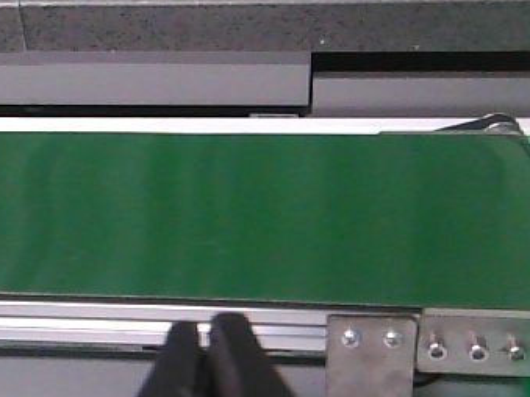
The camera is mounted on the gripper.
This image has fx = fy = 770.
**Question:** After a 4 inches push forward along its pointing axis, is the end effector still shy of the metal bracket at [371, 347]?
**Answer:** Yes.

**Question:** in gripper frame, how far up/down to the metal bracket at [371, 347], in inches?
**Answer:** 3.9 inches down.

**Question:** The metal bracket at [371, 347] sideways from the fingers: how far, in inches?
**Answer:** 2.4 inches to the right.

